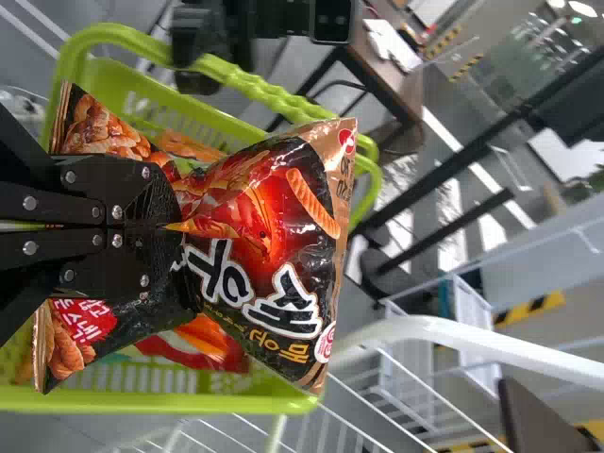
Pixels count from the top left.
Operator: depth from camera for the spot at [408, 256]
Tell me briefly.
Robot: The distance from the camera to the spot at [408, 256] is 212.5 centimeters.
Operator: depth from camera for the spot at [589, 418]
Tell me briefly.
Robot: The distance from the camera to the spot at [589, 418] is 130.3 centimeters.
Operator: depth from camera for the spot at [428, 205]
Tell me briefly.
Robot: The distance from the camera to the spot at [428, 205] is 334.6 centimeters.
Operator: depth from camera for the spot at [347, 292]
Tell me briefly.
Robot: The distance from the camera to the spot at [347, 292] is 202.6 centimeters.
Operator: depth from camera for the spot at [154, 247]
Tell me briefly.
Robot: The distance from the camera to the spot at [154, 247] is 15.0 centimeters.
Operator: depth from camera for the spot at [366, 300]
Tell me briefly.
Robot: The distance from the camera to the spot at [366, 300] is 208.9 centimeters.
